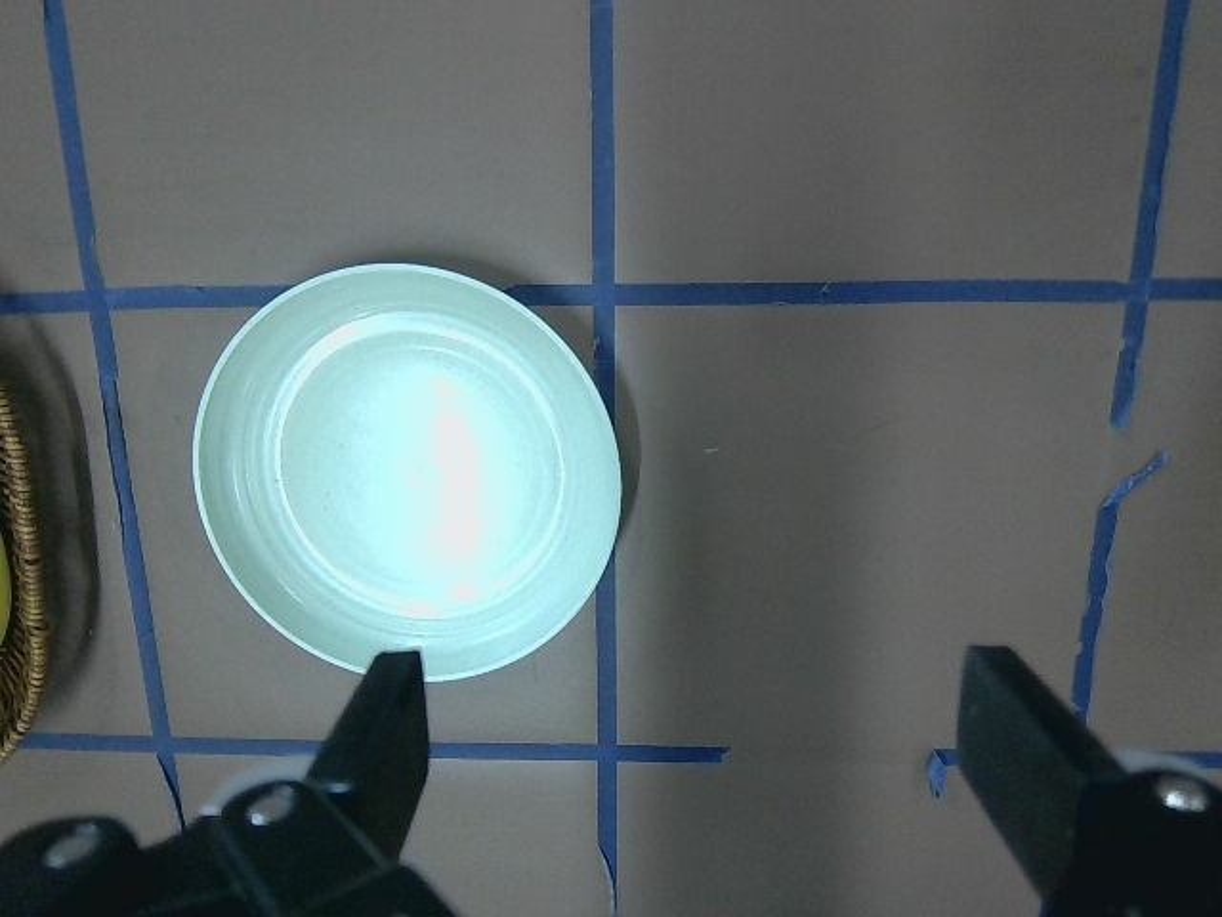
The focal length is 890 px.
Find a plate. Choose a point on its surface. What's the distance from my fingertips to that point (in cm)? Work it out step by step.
Where the fingertips would meet: at (690, 672), depth ≈ 15.9 cm
Plate: at (405, 453), depth ≈ 42.3 cm
Forward = object depth - fingertip depth = 42.3 - 15.9 = 26.4 cm
Right of the fingertips ≈ -11.6 cm
Down from the fingertips ≈ -4.0 cm
Total distance = √(forward² + right² + down²) = √(26.4² + (-11.6)² + (-4.0)²) = 29.1 cm
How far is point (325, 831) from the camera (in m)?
0.095
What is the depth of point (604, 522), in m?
0.413
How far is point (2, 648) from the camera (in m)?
0.452
